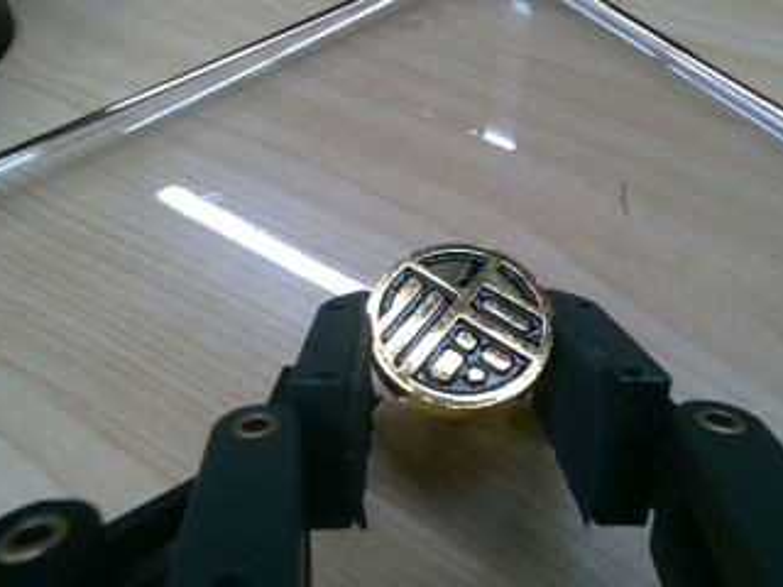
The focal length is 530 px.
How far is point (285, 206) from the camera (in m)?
0.146
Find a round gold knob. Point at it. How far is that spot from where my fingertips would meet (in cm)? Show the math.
Where the fingertips would meet: at (449, 324), depth ≈ 11.2 cm
Round gold knob: at (456, 309), depth ≈ 8.4 cm
Ahead = object depth − fingertip depth = 8.4 − 11.2 = -2.8 cm
Right of the fingertips ≈ -0.1 cm
Down from the fingertips ≈ -0.4 cm
Distance = √(ahead² + right² + down²) = √((-2.8)² + (-0.1)² + (-0.4)²) = 2.8 cm
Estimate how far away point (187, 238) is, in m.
0.141
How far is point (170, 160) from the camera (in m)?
0.157
